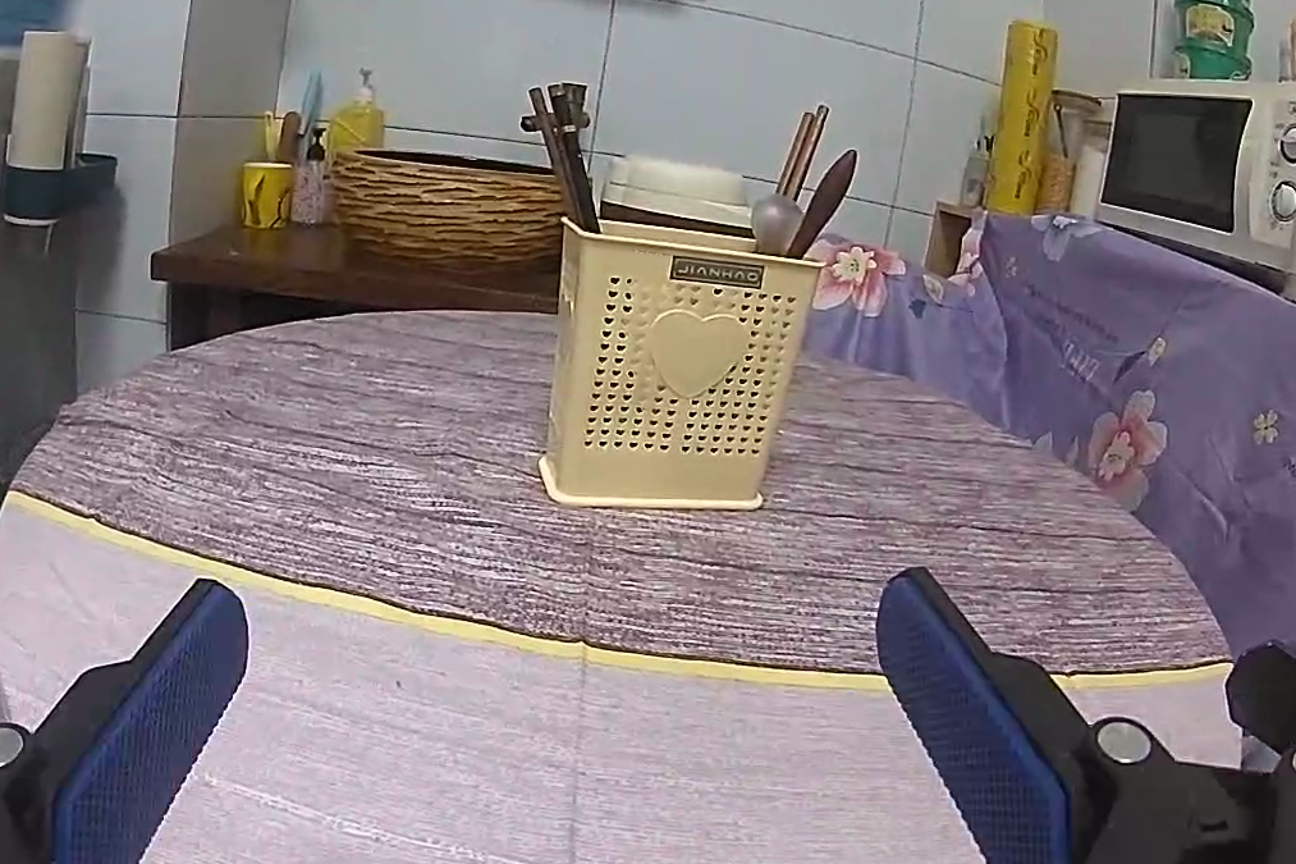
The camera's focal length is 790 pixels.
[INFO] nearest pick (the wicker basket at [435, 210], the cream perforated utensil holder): cream perforated utensil holder
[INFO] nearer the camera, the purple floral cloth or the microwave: microwave
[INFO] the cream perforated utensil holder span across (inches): 5.3
